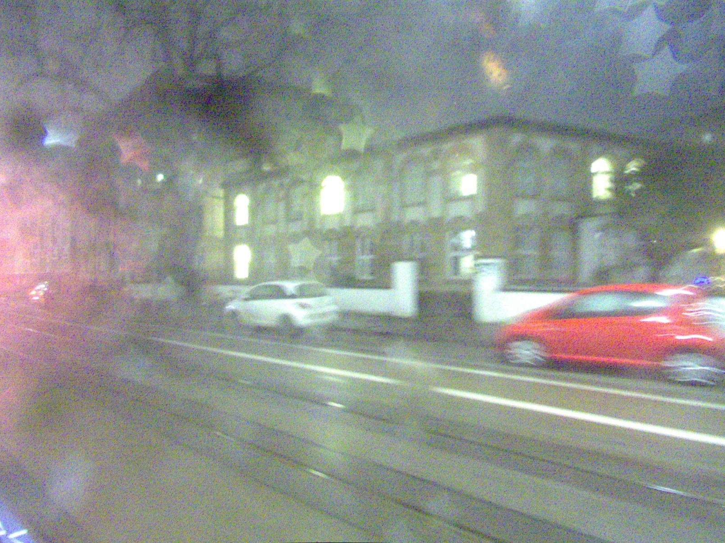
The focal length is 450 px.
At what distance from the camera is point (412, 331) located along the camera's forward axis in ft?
40.6

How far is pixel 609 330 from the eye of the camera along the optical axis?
731 centimetres

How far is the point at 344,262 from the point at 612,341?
18.5m

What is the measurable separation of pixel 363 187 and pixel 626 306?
1849cm

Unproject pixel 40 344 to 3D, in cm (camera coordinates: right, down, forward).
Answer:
(-784, 171, 1061)

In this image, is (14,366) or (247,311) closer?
(14,366)

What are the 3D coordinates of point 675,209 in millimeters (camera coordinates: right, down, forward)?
(8923, -1733, 13391)

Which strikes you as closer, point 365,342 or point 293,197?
point 365,342

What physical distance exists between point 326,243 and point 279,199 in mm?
4854

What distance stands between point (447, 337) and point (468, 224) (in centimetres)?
1011

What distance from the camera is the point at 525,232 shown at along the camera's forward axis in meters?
20.4

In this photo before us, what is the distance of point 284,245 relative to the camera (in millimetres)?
28155

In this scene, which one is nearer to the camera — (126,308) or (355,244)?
(126,308)

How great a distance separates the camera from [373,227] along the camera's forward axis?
23828 millimetres

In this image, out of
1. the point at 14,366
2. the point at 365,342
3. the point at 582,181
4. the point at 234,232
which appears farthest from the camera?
the point at 234,232

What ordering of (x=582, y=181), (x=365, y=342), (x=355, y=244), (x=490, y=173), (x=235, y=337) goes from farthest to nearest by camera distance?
(x=355, y=244), (x=582, y=181), (x=490, y=173), (x=235, y=337), (x=365, y=342)

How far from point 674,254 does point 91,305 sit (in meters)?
23.6

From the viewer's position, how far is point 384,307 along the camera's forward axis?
15754mm

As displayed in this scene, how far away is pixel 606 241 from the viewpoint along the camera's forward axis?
71.9ft

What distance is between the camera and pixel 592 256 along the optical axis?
2076 centimetres

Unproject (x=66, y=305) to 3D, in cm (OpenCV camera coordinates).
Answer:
(-1528, 170, 2260)

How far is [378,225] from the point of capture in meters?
23.6

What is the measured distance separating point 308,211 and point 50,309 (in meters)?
15.0
